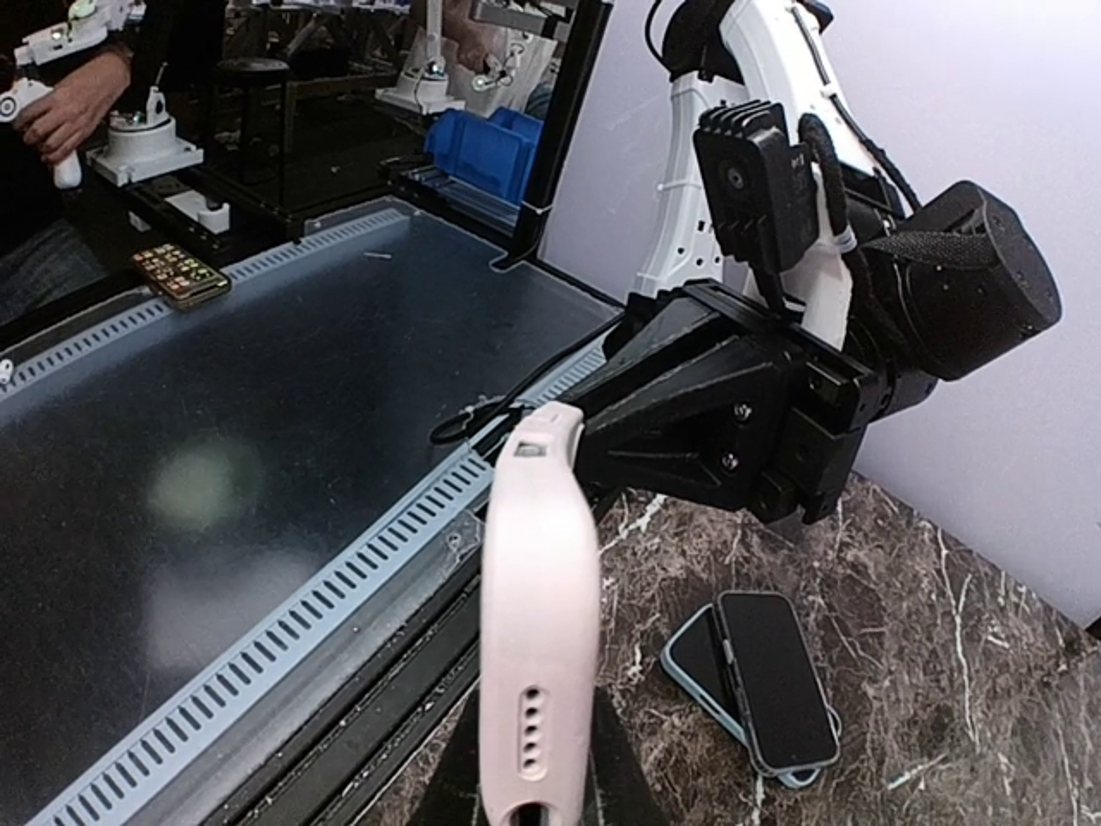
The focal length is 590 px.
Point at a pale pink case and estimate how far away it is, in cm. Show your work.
Location: (541, 554)
Endpoints: (483, 613), (600, 615)
Size in pixels = sqrt((600 - 483)^2 + (615 - 613)^2) = 117 px
Physical size: about 1.2 cm
Depth = focal length * physical size / size in pixels = 590 * 1.2 / 117 = 6.1 cm
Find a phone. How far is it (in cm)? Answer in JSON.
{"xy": [775, 684], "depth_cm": 36.9}
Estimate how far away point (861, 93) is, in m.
0.478
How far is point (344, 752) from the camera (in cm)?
7.1
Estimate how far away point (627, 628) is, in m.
0.407
